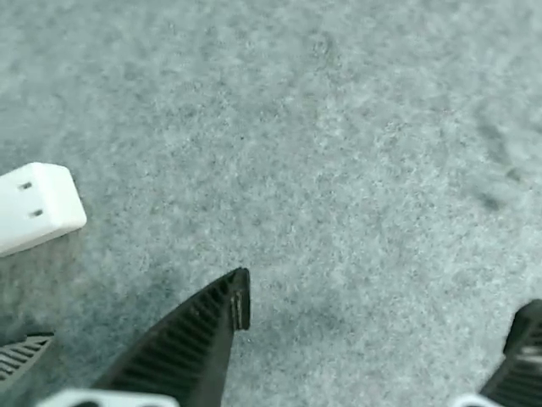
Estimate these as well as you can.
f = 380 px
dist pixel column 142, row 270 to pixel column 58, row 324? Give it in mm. The straight-line distance between pixel column 142, row 270 and pixel column 58, row 324 is 42 millimetres.
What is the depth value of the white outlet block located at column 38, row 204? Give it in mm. Seen from the camera, the white outlet block located at column 38, row 204 lies at a depth of 151 millimetres.
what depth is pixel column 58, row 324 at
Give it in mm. Seen from the camera, pixel column 58, row 324 lies at a depth of 169 millimetres.
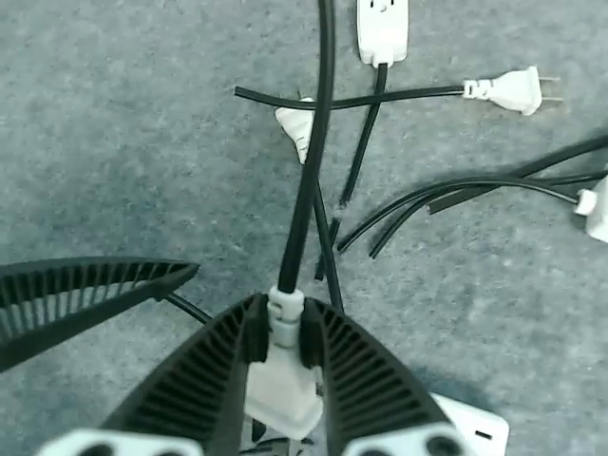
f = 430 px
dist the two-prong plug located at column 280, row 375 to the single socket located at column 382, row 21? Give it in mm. The straight-line distance between the two-prong plug located at column 280, row 375 and the single socket located at column 382, row 21 is 208 millimetres.
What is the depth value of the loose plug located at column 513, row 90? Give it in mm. Seen from the camera, the loose plug located at column 513, row 90 lies at a depth of 221 millimetres.
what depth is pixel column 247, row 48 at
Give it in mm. Seen from the camera, pixel column 247, row 48 lies at a depth of 285 millimetres.
